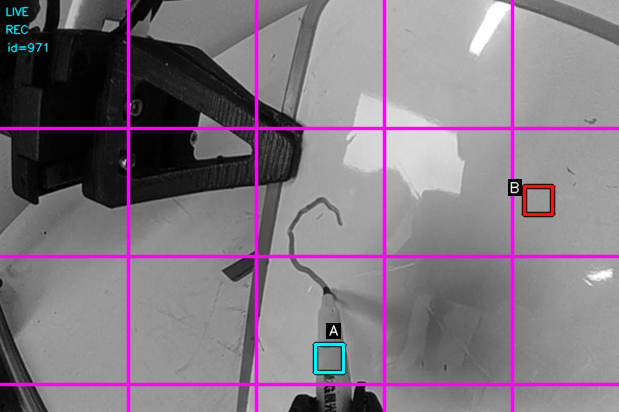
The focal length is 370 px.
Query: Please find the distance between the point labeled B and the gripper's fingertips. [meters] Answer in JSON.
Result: {"value_m": 0.087}
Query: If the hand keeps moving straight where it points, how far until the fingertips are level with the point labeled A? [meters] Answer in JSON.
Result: {"value_m": 0.016}
